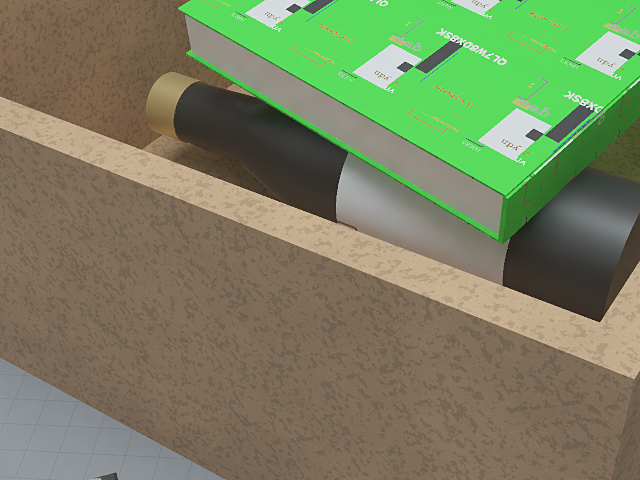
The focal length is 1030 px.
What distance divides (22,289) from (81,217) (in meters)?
0.063

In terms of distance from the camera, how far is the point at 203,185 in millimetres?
288

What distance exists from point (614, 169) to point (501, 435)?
0.261m

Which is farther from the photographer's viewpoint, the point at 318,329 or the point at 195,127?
the point at 195,127

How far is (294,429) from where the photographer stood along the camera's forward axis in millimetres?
315

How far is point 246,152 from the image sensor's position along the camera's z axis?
45.1 centimetres

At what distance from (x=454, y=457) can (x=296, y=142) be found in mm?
184

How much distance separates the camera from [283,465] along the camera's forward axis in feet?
1.082

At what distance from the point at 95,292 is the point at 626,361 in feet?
0.586

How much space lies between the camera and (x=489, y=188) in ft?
1.158

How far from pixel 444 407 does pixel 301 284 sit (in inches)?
1.95

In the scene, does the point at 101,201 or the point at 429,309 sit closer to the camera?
the point at 429,309

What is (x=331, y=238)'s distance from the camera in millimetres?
268

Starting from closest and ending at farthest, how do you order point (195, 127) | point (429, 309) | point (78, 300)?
point (429, 309)
point (78, 300)
point (195, 127)

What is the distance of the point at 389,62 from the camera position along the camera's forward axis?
15.62 inches

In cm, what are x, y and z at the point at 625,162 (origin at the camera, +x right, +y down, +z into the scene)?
(14.7, -3.7, 49.4)

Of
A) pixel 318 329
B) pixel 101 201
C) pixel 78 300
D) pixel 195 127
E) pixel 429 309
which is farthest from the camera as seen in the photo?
pixel 195 127

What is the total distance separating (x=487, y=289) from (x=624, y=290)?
33mm

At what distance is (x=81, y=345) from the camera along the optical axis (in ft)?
1.192

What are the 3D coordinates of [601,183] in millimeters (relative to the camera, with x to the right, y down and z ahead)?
(104, -21, 380)

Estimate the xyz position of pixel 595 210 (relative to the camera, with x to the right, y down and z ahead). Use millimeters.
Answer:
(99, -11, 371)

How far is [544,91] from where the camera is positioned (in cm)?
38.0
